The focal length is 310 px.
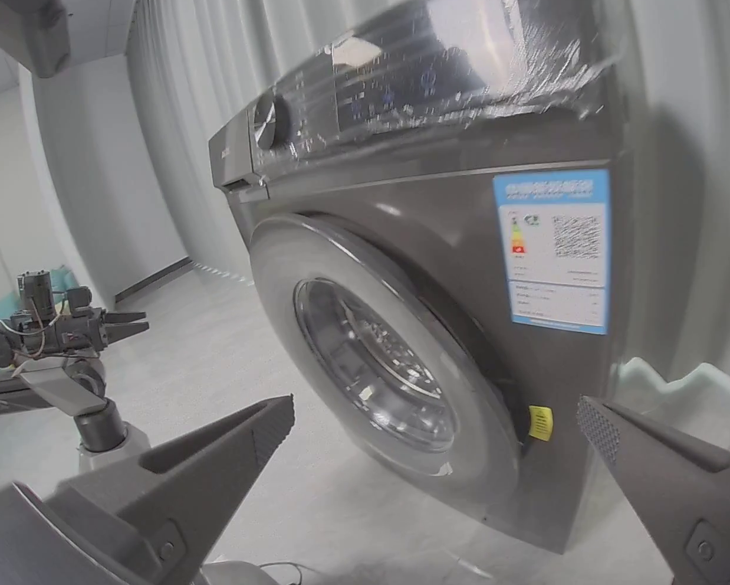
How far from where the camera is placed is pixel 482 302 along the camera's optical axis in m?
0.219

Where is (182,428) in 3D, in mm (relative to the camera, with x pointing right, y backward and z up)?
(-742, -1144, -551)

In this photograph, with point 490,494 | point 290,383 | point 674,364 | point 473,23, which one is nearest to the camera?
point 473,23

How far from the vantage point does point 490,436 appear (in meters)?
0.242

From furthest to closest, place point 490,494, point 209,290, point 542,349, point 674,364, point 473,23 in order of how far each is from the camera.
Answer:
point 209,290, point 674,364, point 490,494, point 542,349, point 473,23

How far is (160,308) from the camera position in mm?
2589

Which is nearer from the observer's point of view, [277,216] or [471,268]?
[471,268]

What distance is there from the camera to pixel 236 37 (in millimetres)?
1067

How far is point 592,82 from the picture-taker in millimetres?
91

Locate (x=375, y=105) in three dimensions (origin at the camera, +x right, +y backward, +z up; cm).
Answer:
(0.3, -18.6, 12.5)

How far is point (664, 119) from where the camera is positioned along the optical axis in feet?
1.167

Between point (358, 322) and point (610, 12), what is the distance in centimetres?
54.2

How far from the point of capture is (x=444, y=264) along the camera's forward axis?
8.92 inches

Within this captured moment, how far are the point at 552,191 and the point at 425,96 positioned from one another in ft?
0.305

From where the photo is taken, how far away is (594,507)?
46.2 cm

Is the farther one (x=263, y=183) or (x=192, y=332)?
(x=192, y=332)

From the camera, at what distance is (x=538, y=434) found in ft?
0.844

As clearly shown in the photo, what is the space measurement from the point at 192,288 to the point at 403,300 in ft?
10.053

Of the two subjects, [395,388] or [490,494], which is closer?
[490,494]

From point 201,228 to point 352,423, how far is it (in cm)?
258.9

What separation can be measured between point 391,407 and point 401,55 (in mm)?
506

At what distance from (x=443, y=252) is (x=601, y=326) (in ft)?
0.400

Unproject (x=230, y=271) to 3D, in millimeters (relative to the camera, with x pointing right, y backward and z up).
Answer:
(-1155, -2595, 153)
